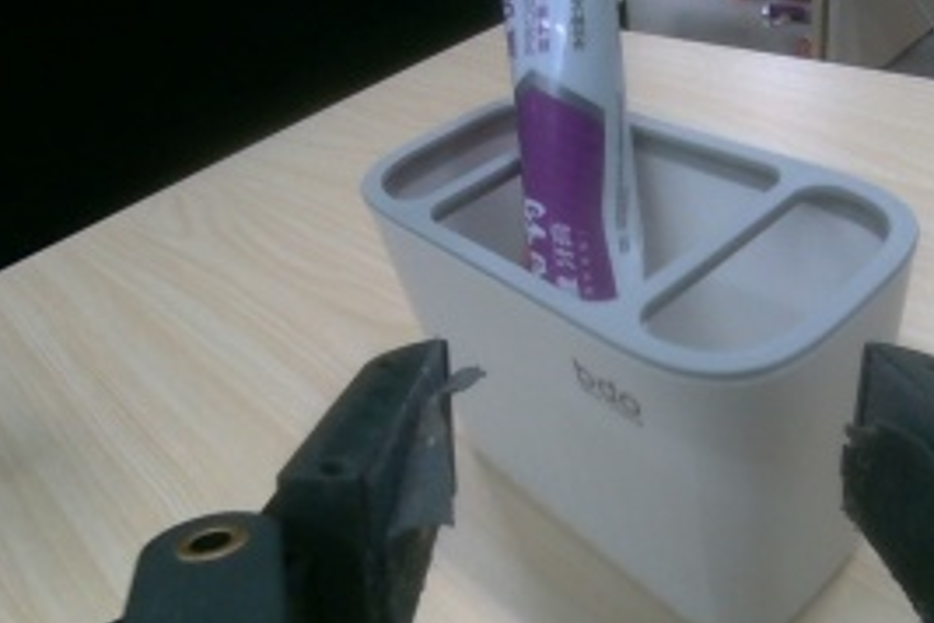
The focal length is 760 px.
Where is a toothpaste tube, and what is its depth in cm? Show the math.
Location: (582, 215)
Endpoints: (519, 115), (623, 105)
Apparent size = √((623 - 519)² + (115 - 105)²) = 104 px
Real size ≈ 2.9 cm
Distance from the camera = focal length × real size / apparent size = 760 × 2.9 / 104 = 21.2 cm
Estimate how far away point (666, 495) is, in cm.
19.0
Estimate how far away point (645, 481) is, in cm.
19.7
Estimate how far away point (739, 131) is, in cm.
44.9
